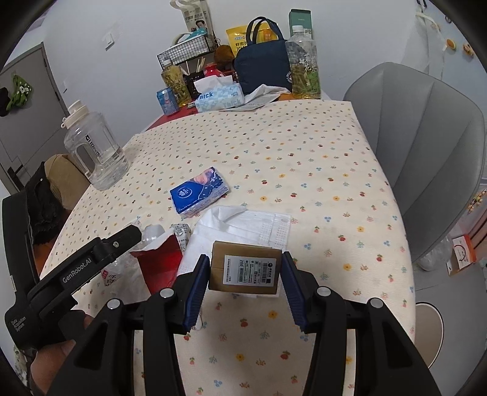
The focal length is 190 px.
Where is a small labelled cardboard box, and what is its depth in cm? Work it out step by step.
Pixel: (240, 268)
Opposite edges: (242, 293), (248, 244)
Span in the image = sqrt((248 - 242)^2 + (293 - 244)^2) = 49 px
True span: about 3.1 cm
Depth = focal length * true span / span in the image = 190 * 3.1 / 49 = 12.0 cm
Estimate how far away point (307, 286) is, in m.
0.082
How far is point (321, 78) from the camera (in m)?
0.695
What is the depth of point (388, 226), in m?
0.164
